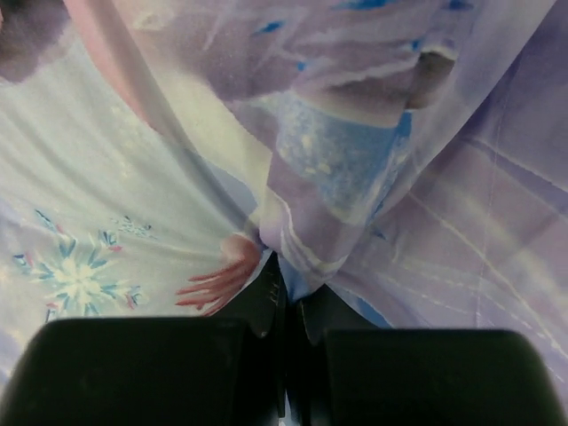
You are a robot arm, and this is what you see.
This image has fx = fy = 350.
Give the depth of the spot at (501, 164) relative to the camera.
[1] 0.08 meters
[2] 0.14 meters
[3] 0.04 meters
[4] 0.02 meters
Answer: 2
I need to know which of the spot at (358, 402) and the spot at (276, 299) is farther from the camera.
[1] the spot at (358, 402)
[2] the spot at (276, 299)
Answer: 2
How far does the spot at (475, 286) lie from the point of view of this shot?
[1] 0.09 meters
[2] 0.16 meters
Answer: 2
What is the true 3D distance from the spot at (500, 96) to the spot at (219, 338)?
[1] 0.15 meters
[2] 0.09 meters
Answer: 1
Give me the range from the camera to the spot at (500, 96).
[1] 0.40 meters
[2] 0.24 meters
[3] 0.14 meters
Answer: 3
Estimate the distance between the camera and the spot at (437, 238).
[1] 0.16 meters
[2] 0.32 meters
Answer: 1
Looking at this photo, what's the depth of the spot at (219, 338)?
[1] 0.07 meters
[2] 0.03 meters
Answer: 2
